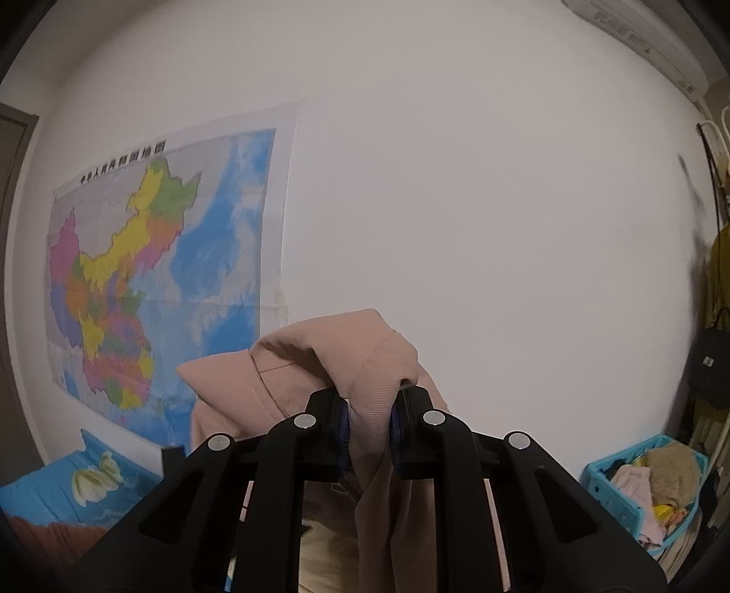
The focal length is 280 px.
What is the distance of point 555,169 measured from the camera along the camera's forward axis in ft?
1.174

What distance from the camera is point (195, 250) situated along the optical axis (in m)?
0.401

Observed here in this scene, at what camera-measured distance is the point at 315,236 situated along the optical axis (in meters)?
0.386

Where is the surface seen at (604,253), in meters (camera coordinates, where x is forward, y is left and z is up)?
(0.350, -0.402, 0.073)

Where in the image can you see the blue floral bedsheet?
[55,493]

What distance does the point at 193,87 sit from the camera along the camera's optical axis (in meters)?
0.398

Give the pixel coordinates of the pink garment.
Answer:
(365, 365)

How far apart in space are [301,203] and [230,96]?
0.292 metres

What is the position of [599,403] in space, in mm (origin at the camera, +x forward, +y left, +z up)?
(353, -417, -191)

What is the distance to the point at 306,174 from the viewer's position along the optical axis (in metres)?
0.385

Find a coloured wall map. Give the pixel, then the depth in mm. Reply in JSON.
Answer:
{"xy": [151, 274], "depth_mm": 411}

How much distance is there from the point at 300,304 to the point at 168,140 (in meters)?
0.449

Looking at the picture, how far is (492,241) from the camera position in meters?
0.368

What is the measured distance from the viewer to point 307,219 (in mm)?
386

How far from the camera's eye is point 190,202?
40.0cm

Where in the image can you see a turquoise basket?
(639,484)

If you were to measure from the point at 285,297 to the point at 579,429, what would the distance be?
546 millimetres

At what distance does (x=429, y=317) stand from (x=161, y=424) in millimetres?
556
